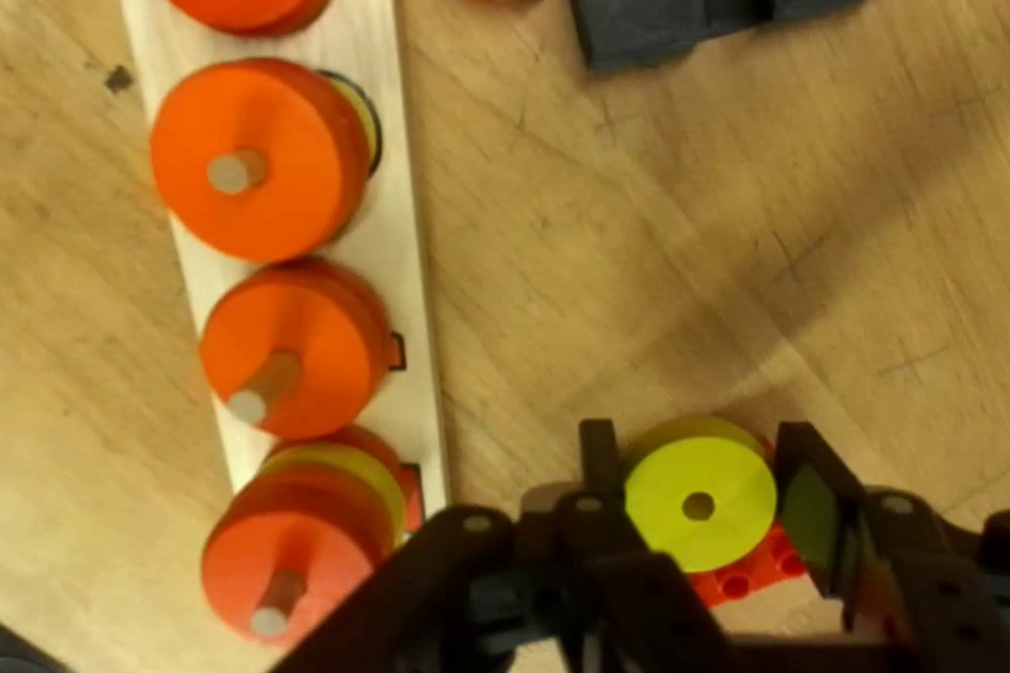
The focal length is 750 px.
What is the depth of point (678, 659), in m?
0.08
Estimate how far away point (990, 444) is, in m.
0.20
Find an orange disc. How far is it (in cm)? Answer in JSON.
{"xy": [258, 108], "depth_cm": 13.7}
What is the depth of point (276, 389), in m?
0.14
